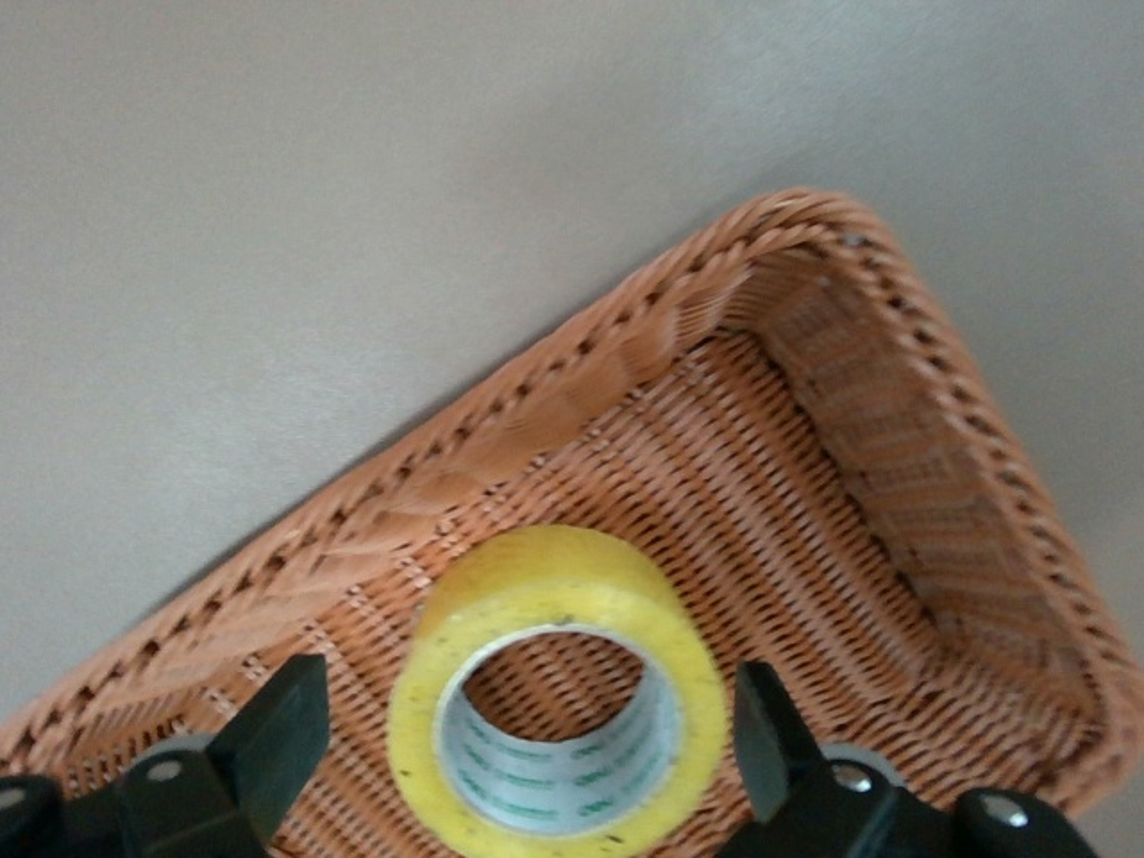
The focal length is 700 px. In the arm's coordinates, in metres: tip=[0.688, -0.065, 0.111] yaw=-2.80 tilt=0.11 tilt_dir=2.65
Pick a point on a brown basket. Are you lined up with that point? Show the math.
Brown basket: at (769, 412)
Going straight down, the gripper lands at: (532, 605)
Gap right in the picture: about 0.094 m
Gap up in the picture: about 0.052 m
Picture right, in the arm's axes = (cos(yaw), sin(yaw)) = (cos(-2.80), sin(-2.80)) = (-0.942, -0.335)
Picture up, in the arm's axes = (-sin(yaw), cos(yaw)) = (0.335, -0.942)
Move = gap right * picture right + gap up * picture up = 0.094 * (-0.942, -0.335) + 0.052 * (0.335, -0.942) = (-0.071, -0.080) m
New position = tip + move = (0.688, -0.065) + (-0.071, -0.080) = (0.617, -0.145) m
Length of the move = sqrt((-0.071)^2 + (-0.080)^2) = 0.107 m
Lined up (within 0.02 m)? 0.107 >= 0.02, so no
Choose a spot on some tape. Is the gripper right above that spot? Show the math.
Tape: at (605, 790)
Going straight down, the gripper lands at: (532, 605)
Gap right in the picture: about 0.025 m
Gap up in the picture: about -0.083 m
Picture right, in the arm's axes = (cos(yaw), sin(yaw)) = (cos(-2.80), sin(-2.80)) = (-0.942, -0.335)
Picture up, in the arm's axes = (-sin(yaw), cos(yaw)) = (0.335, -0.942)
Move = gap right * picture right + gap up * picture up = 0.025 * (-0.942, -0.335) + (-0.083) * (0.335, -0.942) = (-0.051, 0.070) m
New position = tip + move = (0.688, -0.065) + (-0.051, 0.070) = (0.637, 0.005) m
Length of the move = sqrt((-0.051)^2 + 0.070^2) = 0.087 m
Lined up (within 0.02 m)? 0.087 >= 0.02, so no
